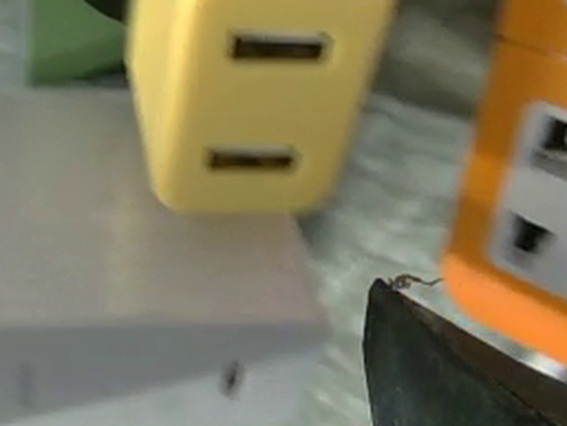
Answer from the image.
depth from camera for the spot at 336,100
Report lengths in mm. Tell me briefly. The distance between the lens and the spot at 336,100 is 111 mm.
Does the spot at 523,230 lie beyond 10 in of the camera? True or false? False
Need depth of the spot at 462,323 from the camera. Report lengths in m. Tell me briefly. The spot at 462,323 appears at a camera distance of 0.214 m.
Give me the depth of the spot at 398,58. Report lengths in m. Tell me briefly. The camera is separated from the spot at 398,58 by 0.190 m.
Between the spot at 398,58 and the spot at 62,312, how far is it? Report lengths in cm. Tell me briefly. The spot at 62,312 and the spot at 398,58 are 10.1 cm apart.
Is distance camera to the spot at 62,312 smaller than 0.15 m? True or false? True
